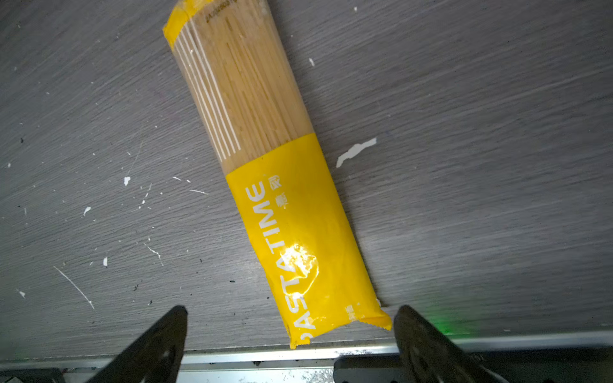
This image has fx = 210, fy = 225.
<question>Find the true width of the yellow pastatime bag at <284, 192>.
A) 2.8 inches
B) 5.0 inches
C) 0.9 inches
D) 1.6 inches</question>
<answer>A</answer>
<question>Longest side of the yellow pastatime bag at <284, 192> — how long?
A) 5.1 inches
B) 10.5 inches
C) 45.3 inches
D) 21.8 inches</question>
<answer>A</answer>
